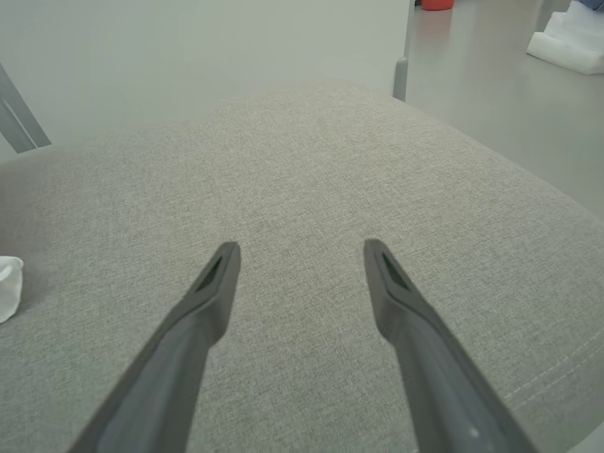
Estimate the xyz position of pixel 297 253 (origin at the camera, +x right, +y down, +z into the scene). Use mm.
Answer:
(-4, 19, 217)

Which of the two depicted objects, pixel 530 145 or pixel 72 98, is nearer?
pixel 72 98

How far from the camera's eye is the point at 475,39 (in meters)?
1.90

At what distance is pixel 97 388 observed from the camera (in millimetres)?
161

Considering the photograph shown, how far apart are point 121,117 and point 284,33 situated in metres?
0.45

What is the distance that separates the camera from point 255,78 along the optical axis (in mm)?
794

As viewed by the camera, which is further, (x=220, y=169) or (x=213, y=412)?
(x=220, y=169)

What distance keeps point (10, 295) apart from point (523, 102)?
1.59 m

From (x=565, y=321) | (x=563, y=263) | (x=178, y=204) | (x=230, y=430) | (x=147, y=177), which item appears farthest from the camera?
(x=147, y=177)

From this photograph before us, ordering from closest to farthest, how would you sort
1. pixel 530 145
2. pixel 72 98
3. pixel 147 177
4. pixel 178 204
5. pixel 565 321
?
pixel 565 321
pixel 178 204
pixel 147 177
pixel 72 98
pixel 530 145

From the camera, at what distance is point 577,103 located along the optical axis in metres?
1.23

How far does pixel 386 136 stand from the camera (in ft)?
1.08

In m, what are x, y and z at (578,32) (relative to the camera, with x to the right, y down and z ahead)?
(1.337, -0.939, 1.464)

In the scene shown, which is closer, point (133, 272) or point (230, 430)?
point (230, 430)

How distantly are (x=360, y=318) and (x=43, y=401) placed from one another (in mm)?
181

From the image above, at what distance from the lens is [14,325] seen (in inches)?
7.20

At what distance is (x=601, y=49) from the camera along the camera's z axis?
1.38 m

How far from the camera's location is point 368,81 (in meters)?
0.94

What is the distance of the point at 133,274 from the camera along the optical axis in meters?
0.21

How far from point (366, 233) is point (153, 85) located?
695 mm

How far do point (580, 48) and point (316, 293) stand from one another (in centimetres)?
200.6

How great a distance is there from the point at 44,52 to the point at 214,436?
2.555 ft

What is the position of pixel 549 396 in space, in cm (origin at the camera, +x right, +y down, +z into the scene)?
(13.4, 9.2, 16.7)
